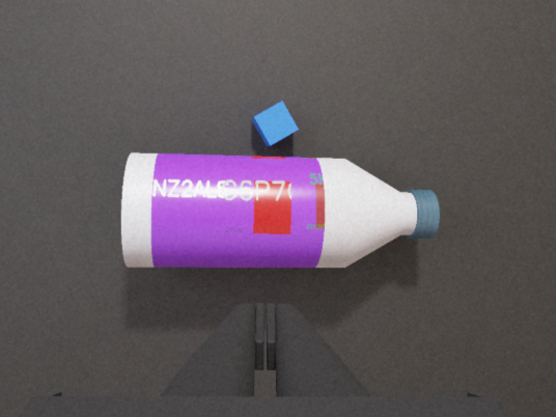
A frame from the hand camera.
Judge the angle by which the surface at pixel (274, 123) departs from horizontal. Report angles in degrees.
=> 0
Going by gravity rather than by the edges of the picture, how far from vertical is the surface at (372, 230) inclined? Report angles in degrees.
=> 57
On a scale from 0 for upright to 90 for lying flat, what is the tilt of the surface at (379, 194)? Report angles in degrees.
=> 47
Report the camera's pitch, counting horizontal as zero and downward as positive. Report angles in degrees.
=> 81
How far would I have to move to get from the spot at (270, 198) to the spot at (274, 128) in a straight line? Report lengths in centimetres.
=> 6.0
